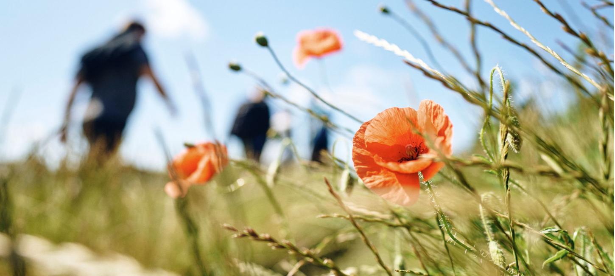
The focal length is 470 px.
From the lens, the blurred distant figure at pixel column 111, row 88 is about 3.76 m away.
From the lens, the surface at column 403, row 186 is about 0.95 m away.
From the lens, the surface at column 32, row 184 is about 3.03 m away.
